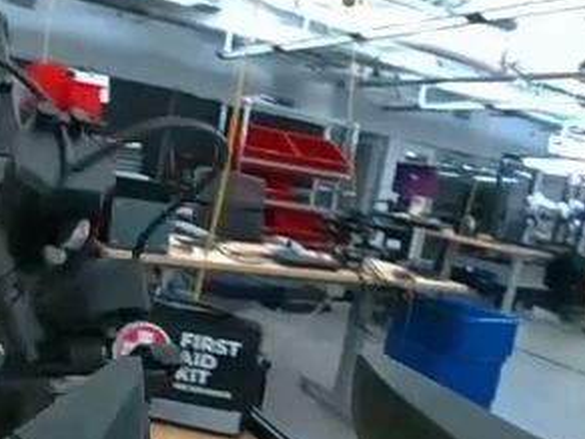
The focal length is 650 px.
In the real scene, the spot at 545,5 and the spot at 523,379 are separated by 2.72 meters, point to point.
The range from the camera to the spot at 523,379 is 4.69 meters.
Going straight from the spot at 221,253 to the spot at 547,385 covers 2.98 meters.
In this image, the depth of the spot at 547,385 is roughly 4.63 meters.
The spot at 395,135 has a depth from the camera of 5.92 meters.
The spot at 115,1 is at a depth of 5.08 meters.
In this image, the depth of the spot at 545,5 is roughly 5.21 meters.
